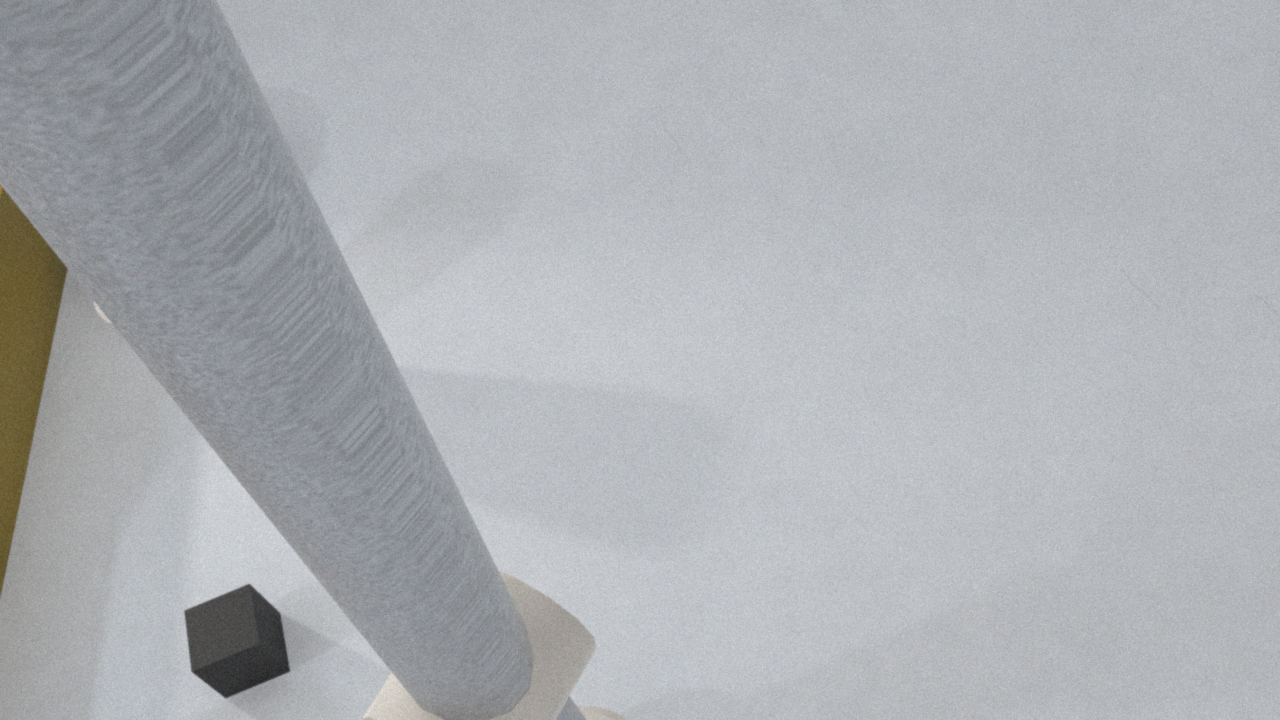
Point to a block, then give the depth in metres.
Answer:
(236, 641), 0.652 metres

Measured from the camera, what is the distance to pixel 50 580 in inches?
29.38

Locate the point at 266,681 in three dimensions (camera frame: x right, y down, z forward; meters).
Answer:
(-0.192, 0.165, 0.677)

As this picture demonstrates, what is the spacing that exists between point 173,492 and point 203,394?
54.3 centimetres

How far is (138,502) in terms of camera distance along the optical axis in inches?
30.10

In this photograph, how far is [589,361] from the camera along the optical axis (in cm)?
74.9

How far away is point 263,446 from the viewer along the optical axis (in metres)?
0.276

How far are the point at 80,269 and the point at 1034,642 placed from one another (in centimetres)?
48.4

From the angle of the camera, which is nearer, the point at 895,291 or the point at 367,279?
the point at 895,291

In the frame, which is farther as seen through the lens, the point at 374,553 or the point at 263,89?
the point at 263,89

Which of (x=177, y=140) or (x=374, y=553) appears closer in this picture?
(x=177, y=140)

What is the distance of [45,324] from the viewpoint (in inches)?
33.66

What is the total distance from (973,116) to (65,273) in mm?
604

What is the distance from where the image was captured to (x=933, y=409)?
2.233 feet

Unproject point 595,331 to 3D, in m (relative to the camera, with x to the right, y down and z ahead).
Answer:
(-0.026, -0.016, 0.761)

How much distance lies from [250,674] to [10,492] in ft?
0.729

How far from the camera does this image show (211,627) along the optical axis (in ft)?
2.167

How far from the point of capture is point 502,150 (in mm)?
867
